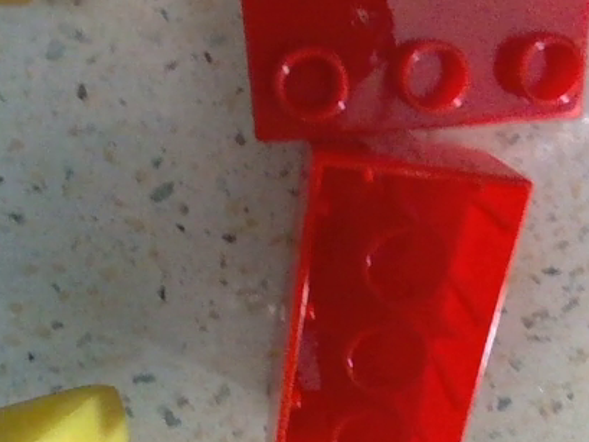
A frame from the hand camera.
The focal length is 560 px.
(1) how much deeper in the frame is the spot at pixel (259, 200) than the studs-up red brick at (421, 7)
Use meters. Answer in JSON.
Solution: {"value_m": 0.03}
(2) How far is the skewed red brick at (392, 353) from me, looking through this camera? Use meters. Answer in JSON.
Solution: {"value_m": 0.09}
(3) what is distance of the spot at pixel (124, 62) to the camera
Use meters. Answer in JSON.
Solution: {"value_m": 0.09}
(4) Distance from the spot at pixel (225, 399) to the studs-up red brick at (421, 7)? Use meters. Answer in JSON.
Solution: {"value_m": 0.08}
